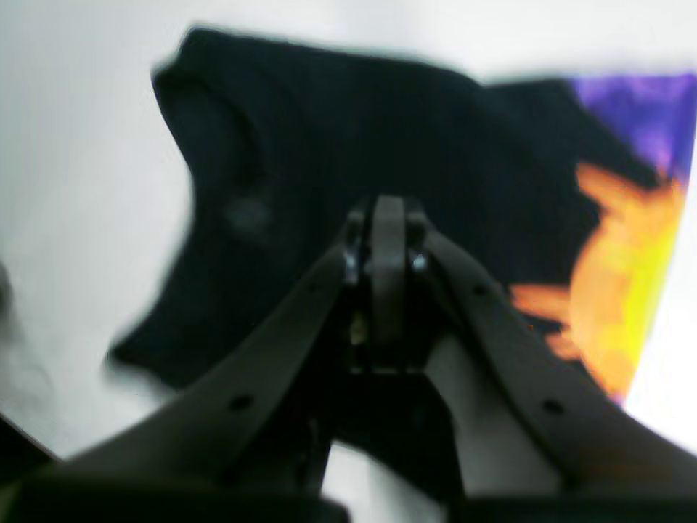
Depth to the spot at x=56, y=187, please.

I'd say 30.8cm.

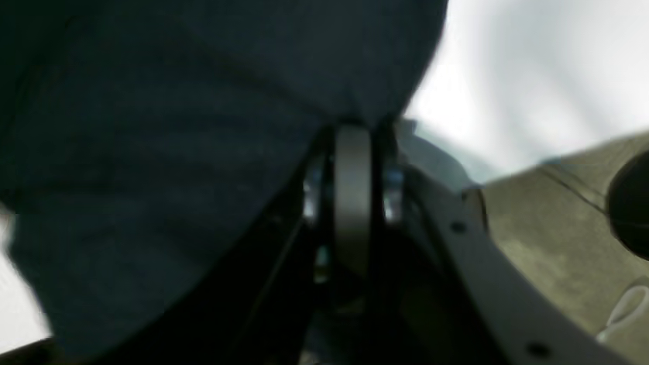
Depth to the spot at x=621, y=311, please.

I'd say 77.4cm.

